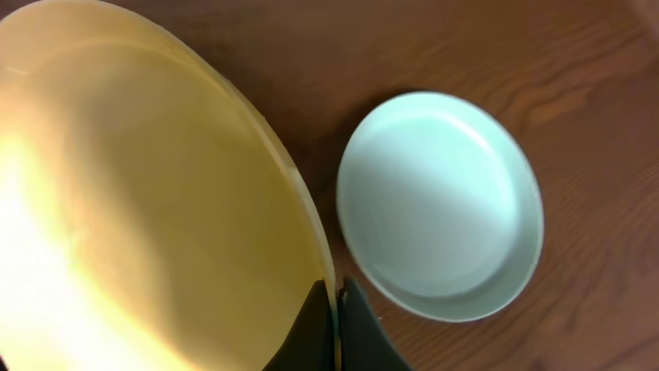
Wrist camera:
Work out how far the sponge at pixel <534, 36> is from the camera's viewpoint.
This photo doesn't show any sponge.
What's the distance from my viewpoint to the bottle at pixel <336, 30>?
I can't find the bottle in this picture.
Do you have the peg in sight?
No.
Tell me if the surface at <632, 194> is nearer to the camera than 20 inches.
Yes.
